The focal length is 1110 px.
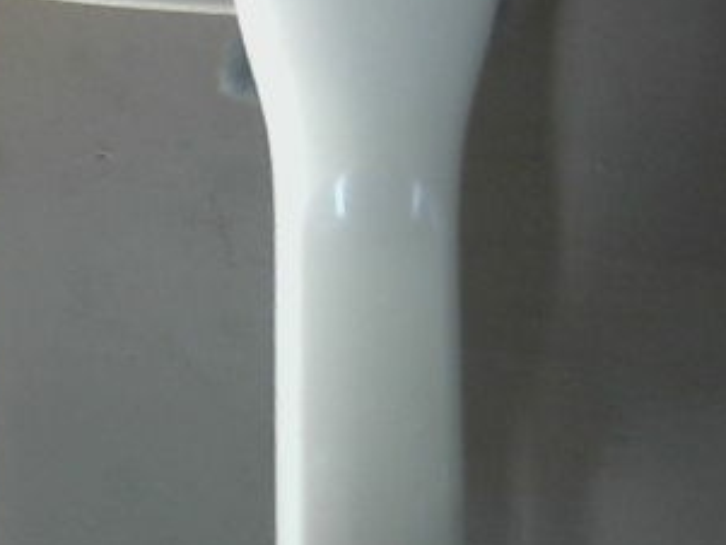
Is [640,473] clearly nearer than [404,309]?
No

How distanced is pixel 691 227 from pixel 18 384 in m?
0.131

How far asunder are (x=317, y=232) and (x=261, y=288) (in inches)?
2.91

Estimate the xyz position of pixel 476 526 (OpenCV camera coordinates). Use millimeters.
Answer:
(21, 48, 215)

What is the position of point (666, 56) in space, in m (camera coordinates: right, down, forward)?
(0.051, -0.037, 0.192)

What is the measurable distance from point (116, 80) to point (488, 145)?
69 millimetres

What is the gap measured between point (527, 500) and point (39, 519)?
3.87 inches

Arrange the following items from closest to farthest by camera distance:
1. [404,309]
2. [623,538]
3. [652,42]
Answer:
[404,309] < [652,42] < [623,538]

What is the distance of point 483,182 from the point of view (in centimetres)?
20.0

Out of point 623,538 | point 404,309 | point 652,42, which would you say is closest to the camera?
point 404,309

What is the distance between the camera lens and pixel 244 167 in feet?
0.670

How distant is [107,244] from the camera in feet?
0.691

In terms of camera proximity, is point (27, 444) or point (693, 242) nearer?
point (693, 242)

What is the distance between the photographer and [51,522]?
8.88 inches

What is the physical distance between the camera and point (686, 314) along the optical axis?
201 millimetres

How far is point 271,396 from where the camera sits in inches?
8.42

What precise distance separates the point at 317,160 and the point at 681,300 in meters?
0.090

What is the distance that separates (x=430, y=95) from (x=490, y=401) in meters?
0.086

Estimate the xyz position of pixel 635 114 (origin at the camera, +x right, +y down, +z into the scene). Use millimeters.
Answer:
(47, -27, 194)

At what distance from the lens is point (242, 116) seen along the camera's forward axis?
0.664ft

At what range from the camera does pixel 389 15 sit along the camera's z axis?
134mm

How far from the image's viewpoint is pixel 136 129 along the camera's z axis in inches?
8.07

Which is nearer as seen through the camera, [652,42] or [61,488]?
[652,42]
